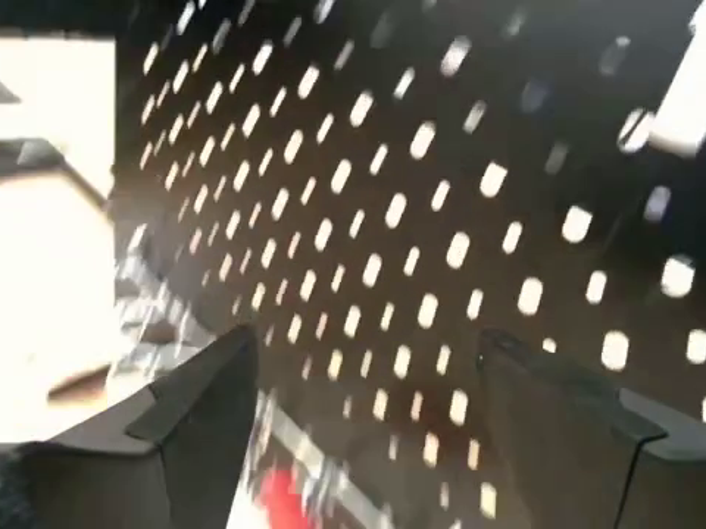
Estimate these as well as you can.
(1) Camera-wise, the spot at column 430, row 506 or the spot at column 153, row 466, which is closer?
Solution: The spot at column 153, row 466
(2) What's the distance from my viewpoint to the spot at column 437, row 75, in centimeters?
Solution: 14.7 centimeters
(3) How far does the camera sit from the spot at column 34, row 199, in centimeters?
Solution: 47.2 centimeters
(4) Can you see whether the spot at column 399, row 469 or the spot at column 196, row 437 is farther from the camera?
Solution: The spot at column 399, row 469
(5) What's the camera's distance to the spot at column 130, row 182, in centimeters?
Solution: 26.3 centimeters
